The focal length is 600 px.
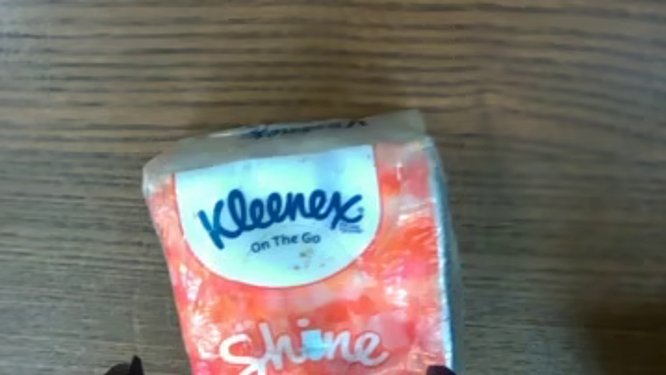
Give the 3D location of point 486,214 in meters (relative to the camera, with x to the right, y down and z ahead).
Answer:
(0.034, 0.006, 0.140)

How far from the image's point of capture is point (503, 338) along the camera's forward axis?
0.498 ft

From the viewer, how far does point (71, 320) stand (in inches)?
5.78

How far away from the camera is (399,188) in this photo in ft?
0.348

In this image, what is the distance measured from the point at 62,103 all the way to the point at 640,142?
12.6cm

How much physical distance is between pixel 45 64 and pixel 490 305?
116mm

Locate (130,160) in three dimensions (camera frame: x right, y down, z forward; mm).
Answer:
(-46, -6, 133)

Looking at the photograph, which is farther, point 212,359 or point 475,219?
point 475,219

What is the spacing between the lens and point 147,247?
0.140 metres

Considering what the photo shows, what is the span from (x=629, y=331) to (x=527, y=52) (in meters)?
0.074

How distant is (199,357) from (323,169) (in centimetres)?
4.5

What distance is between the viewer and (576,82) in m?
0.130

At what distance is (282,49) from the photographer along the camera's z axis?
0.125m

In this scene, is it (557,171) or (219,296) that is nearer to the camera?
(219,296)

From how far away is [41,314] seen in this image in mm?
146

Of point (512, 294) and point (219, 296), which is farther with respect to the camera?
point (512, 294)

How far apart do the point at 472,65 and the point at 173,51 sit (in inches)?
2.48

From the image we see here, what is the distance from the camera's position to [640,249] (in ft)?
0.473

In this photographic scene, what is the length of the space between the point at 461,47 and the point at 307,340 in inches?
2.64

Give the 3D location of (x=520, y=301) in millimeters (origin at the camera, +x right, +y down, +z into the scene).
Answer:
(44, 27, 148)

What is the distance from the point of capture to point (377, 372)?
11.7cm
